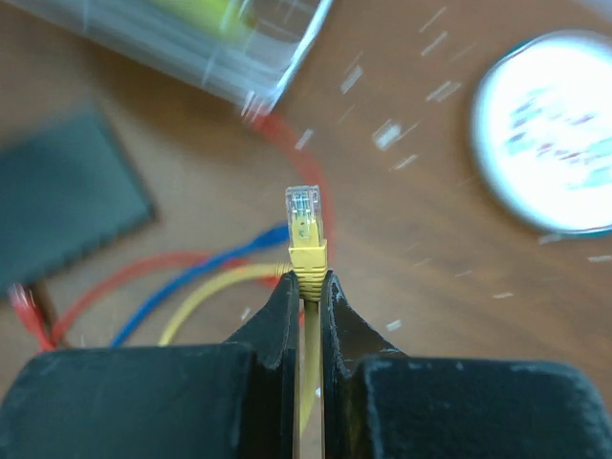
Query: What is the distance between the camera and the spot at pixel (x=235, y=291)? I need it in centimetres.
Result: I'd estimate 31 centimetres.
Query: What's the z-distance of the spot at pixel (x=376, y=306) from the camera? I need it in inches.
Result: Its depth is about 13 inches.
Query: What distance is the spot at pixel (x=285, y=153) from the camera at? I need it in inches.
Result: Close to 13 inches.
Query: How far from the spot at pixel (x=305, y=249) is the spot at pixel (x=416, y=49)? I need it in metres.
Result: Best guess: 0.30 metres.
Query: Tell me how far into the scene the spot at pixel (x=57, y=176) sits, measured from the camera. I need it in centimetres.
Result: About 27 centimetres from the camera.
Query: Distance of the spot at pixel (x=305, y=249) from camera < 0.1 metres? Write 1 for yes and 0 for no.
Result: 0
